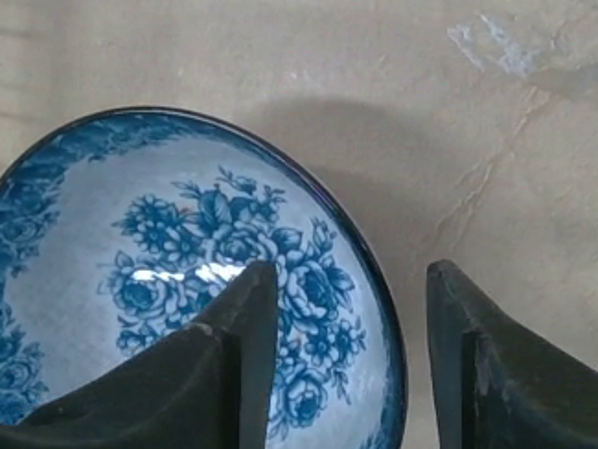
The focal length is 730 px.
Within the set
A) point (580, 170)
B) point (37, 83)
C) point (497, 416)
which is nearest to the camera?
point (497, 416)

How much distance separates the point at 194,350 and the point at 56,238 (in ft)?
0.383

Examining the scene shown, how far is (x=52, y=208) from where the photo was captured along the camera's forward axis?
19.5cm

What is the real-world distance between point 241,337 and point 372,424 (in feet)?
0.267

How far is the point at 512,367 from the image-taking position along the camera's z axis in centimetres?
8.8

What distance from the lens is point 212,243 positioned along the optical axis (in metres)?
0.216

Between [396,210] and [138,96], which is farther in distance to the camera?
[138,96]

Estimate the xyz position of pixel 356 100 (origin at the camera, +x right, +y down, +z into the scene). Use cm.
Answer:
(1.6, -3.5, 20.4)

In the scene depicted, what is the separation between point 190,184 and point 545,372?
0.136 m

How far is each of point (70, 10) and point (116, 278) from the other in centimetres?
8.6

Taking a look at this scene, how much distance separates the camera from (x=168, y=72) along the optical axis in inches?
8.79

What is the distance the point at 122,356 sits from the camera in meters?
0.224

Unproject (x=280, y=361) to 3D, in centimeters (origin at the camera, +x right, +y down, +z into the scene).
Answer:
(-0.5, 4.0, 21.5)

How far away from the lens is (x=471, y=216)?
0.198 m

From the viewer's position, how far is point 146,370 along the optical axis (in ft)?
0.305

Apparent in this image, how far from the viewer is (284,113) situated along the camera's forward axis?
21.2 centimetres

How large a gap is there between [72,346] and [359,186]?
0.095 m

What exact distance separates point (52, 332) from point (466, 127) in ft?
0.425

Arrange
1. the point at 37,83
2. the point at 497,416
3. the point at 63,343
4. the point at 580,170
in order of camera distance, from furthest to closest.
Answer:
the point at 37,83
the point at 63,343
the point at 580,170
the point at 497,416

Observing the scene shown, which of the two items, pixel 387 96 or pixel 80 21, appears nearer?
pixel 387 96

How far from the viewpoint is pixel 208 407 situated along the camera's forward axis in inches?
3.34

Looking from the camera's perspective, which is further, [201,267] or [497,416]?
[201,267]

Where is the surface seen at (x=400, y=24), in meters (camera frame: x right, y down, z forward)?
(0.028, -0.055, 0.196)
